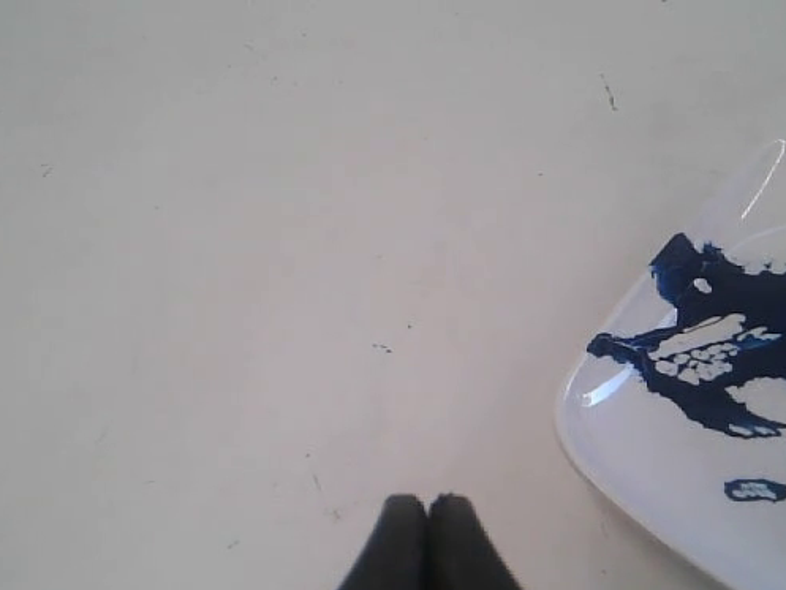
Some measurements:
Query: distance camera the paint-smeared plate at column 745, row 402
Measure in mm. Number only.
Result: 284
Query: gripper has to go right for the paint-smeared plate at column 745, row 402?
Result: Yes.
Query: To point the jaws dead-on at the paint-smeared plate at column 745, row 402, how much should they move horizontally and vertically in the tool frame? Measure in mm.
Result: 117 to the right, then 48 down
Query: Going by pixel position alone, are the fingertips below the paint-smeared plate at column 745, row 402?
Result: Yes.
